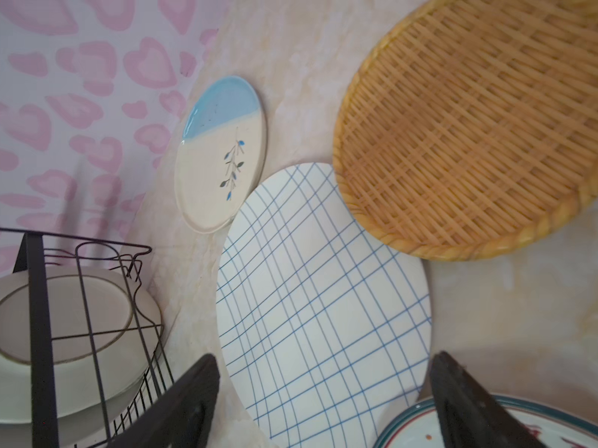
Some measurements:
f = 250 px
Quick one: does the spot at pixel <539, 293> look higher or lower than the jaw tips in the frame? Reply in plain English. The spot at pixel <539, 293> is higher in the frame.
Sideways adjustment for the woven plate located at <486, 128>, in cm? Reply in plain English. The lateral offset of the woven plate located at <486, 128> from the gripper fingertips is 11.0 cm right.
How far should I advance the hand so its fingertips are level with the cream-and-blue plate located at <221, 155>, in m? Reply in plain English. Only counting the approach direction, the cream-and-blue plate located at <221, 155> is forward of the fingertip plane by 0.293 m.
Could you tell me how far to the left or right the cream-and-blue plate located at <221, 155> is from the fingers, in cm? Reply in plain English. Measured sideways from the fingers, the position of the cream-and-blue plate located at <221, 155> is 13.5 cm left.
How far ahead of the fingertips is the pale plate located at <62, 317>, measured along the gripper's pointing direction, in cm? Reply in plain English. In the pointing direction, the distance still to close between the jaws and the pale plate located at <62, 317> is 18.4 cm.
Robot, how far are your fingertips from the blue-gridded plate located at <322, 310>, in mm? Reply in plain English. Measured from the fingertips, the blue-gridded plate located at <322, 310> is 141 mm away.
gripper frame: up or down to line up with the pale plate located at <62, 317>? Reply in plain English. In gripper coordinates, the vertical direction toward the pale plate located at <62, 317> is down.
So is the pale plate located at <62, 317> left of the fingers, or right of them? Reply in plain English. Aligning the TCP with the pale plate located at <62, 317> requires a shift to the left.
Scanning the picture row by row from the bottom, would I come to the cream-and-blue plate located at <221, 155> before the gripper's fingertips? No.
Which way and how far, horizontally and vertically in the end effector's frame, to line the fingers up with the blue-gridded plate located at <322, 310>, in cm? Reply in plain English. To center the blue-gridded plate located at <322, 310> on the tool axis, the gripper moves 0.3 cm right and 8.3 cm down.
